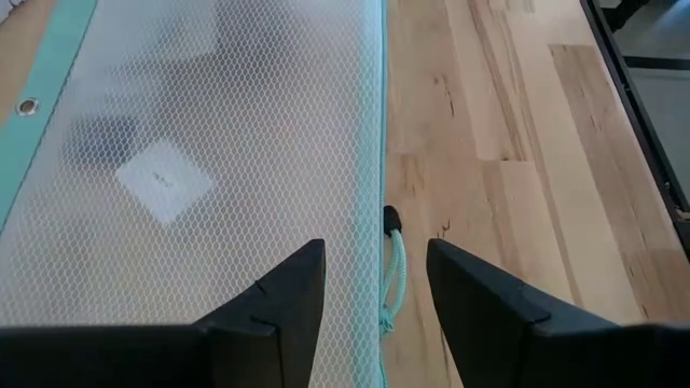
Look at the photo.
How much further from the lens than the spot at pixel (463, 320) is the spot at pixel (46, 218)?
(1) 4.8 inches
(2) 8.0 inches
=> (1) 4.8 inches
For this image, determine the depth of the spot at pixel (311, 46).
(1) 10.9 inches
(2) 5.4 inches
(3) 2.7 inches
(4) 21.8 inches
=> (1) 10.9 inches
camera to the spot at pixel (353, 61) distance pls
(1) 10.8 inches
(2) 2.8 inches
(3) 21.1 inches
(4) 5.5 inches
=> (1) 10.8 inches
